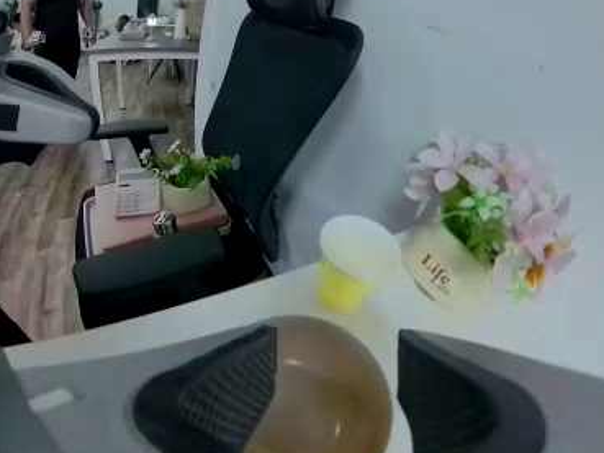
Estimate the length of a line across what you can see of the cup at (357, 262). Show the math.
Actual size ≈ 6.5 cm
Edge pixels: (322, 262), (399, 264)
Apparent size = sqrt((399 - 322)^2 + (264 - 262)^2) = 77 px
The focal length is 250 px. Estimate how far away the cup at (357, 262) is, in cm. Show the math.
Depth = focal length * actual size / apparent size = 250 * 6.5 / 77 = 21.1 cm
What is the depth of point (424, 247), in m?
0.280
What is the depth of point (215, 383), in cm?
6.2
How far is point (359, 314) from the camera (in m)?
0.239
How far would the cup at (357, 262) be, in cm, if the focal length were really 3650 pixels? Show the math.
Depth = focal length * actual size / apparent size = 3650 * 6.5 / 77 = 308.1 cm
